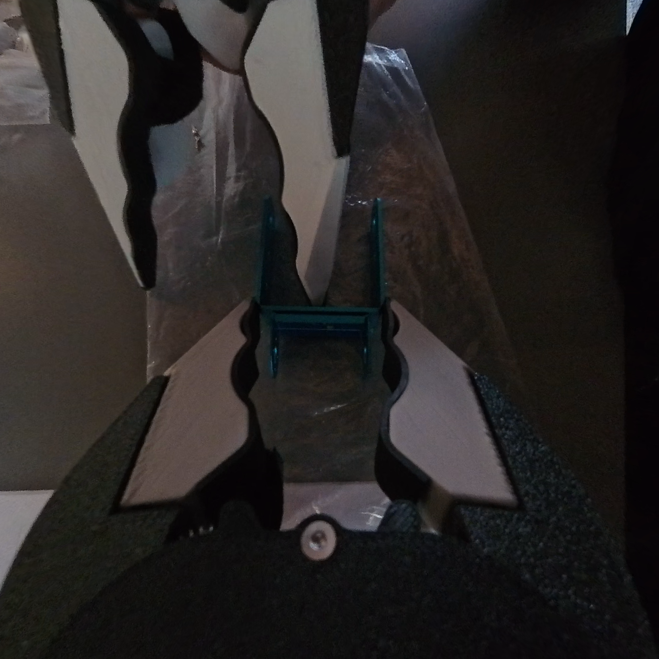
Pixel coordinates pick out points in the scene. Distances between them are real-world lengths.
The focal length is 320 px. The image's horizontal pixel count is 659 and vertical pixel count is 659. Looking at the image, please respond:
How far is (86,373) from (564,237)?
25.7 cm

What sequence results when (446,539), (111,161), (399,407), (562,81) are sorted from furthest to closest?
(562,81) → (111,161) → (399,407) → (446,539)

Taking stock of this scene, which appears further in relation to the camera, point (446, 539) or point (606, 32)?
point (606, 32)

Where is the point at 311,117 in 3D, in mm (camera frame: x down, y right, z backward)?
(-67, -6, -102)

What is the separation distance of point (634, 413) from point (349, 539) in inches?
6.70

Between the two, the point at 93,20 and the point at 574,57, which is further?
the point at 574,57

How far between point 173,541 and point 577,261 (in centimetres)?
21.2

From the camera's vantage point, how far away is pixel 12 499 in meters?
0.14

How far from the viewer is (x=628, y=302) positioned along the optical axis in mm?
166

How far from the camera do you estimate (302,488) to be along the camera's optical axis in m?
0.14

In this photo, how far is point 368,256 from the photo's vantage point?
0.17 metres

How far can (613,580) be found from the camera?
0.05 metres

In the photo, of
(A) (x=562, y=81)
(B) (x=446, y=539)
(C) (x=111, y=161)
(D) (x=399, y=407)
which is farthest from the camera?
(A) (x=562, y=81)

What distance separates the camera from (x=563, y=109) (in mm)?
205

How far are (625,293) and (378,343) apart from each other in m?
0.13

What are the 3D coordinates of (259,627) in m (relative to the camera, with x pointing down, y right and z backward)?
(0.040, -0.009, -0.042)

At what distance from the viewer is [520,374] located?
0.16 metres

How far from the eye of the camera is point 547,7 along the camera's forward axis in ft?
0.76

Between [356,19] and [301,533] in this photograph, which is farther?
[356,19]

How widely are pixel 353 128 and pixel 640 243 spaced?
16.5 cm

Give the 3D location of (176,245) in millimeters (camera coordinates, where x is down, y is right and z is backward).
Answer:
(-45, -83, -172)

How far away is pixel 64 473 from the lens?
0.14 meters

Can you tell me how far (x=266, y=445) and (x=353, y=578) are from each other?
103 mm
